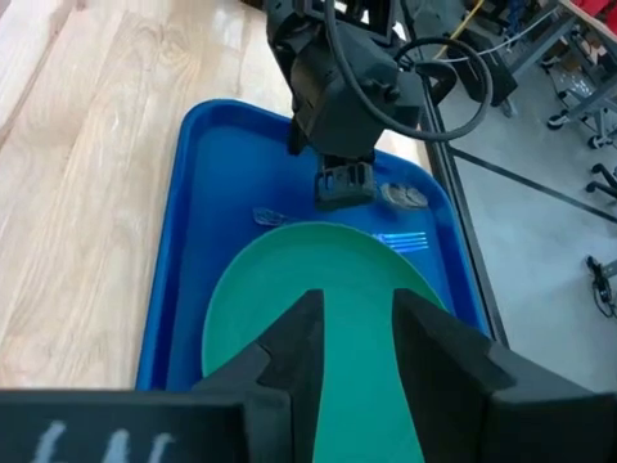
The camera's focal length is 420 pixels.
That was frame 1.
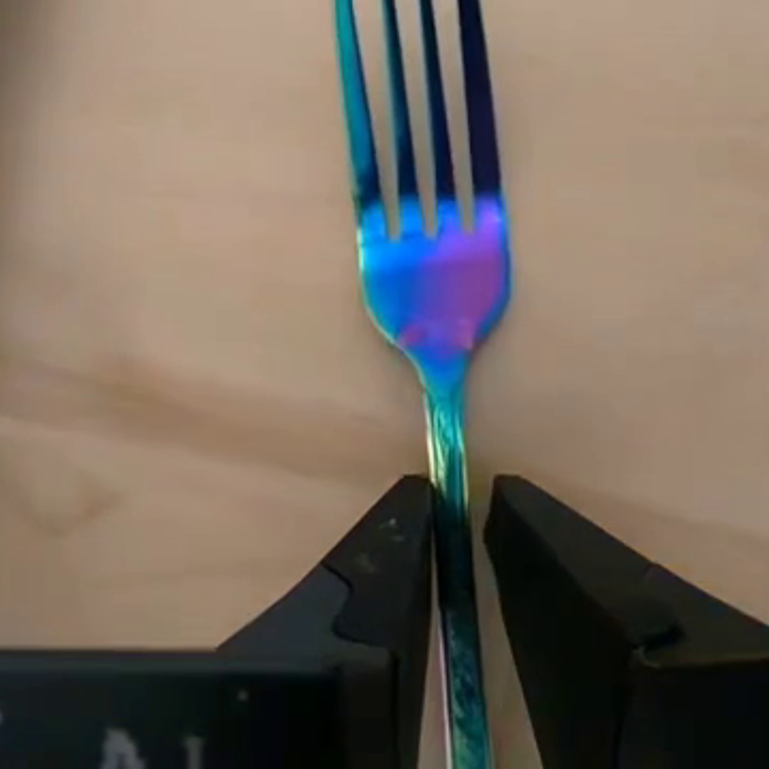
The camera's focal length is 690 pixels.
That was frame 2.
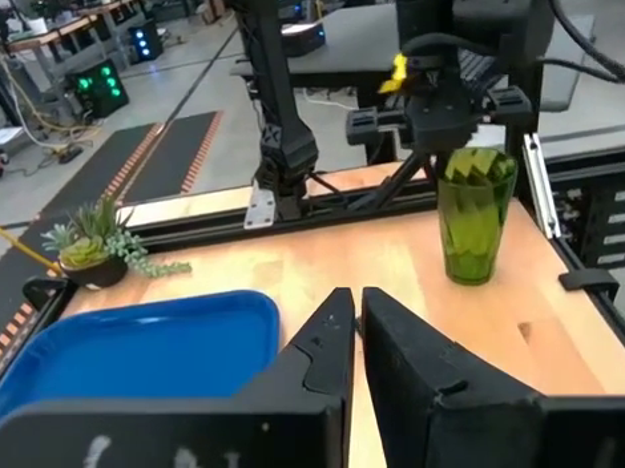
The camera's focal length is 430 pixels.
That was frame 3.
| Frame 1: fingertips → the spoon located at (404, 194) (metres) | 0.436 |
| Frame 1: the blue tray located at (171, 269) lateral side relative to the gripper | left |
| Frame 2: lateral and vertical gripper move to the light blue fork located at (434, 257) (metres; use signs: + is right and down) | (-0.004, -0.039) |
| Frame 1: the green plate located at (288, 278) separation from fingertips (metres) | 0.282 |
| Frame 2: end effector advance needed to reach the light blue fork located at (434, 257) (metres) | 0.008 |
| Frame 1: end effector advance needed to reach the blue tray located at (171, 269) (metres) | 0.205 |
